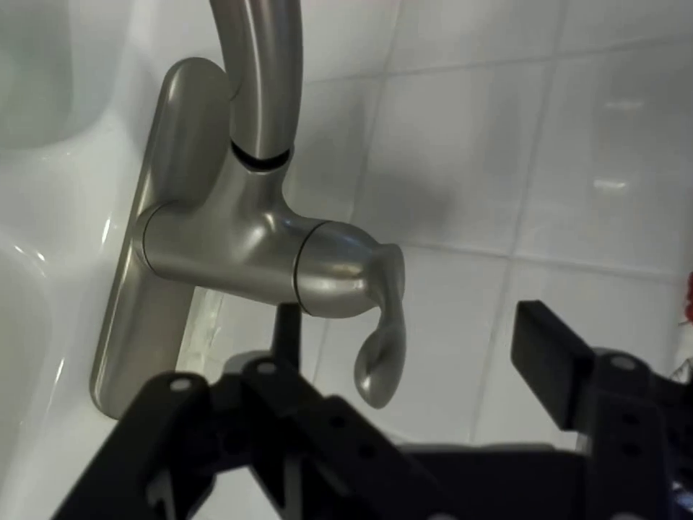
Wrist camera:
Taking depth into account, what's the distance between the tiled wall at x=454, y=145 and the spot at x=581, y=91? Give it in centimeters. 7.1
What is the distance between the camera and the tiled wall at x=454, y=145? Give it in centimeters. 31.8
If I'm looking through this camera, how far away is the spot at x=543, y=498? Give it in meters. 0.086
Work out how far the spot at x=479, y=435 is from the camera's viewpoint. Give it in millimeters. 281
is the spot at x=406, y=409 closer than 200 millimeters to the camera No.
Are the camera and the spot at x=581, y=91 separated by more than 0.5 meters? No.
